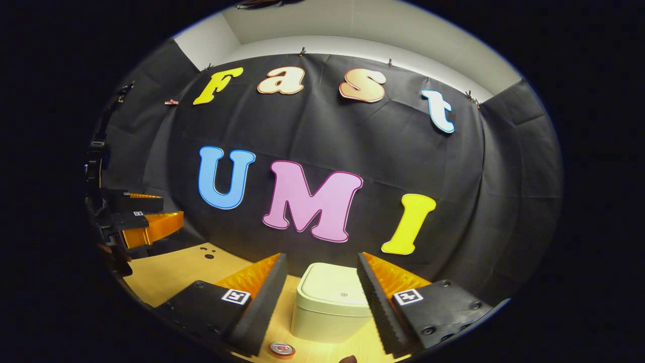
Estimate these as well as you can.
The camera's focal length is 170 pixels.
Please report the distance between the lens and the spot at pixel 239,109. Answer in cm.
58.2 cm

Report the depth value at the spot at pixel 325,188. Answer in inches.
22.4 in

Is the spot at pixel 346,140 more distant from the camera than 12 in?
yes

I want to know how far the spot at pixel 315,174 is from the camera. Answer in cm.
57.1 cm

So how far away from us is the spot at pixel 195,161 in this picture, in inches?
22.9 in

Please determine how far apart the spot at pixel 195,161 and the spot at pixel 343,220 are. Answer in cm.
73.6 cm

